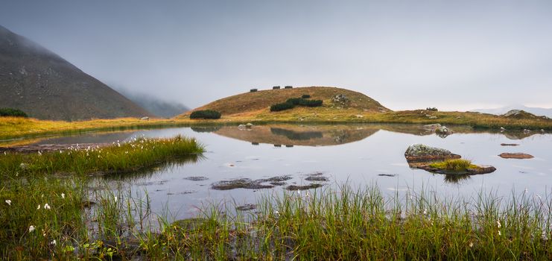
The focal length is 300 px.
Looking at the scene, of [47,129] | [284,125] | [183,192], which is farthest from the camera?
[284,125]

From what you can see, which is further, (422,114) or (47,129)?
(422,114)

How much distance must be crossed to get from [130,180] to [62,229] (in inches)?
243

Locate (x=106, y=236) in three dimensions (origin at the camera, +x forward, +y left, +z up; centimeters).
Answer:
(627, 355, -220)

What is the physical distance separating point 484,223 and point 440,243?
1.27 meters

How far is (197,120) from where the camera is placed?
6719 cm

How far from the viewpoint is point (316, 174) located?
525 inches

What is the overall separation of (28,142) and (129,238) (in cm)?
2834

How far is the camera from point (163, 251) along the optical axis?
18.6 feet

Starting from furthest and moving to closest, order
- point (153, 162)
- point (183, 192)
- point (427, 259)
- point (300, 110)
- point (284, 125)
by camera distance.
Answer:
point (300, 110) > point (284, 125) > point (153, 162) > point (183, 192) > point (427, 259)

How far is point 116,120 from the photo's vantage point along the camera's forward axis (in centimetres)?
5822

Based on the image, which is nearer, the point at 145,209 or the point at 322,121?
the point at 145,209

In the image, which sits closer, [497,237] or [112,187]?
[497,237]

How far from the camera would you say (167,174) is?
1395 cm

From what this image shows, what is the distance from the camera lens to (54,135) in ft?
116

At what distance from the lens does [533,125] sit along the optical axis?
38156mm

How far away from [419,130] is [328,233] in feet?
122

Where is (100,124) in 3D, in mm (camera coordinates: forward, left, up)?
(49156, 28794, 915)

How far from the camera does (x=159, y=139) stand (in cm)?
2138

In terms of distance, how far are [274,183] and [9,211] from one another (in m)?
7.78

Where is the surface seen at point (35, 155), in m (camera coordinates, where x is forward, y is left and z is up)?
(15.27, 12.24, -1.27)

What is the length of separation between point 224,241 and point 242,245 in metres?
0.37

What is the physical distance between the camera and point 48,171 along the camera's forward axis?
12.8 m
